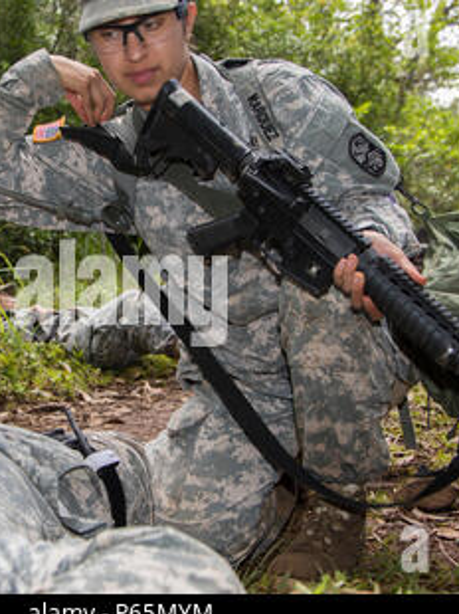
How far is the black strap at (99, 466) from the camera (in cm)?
227.5
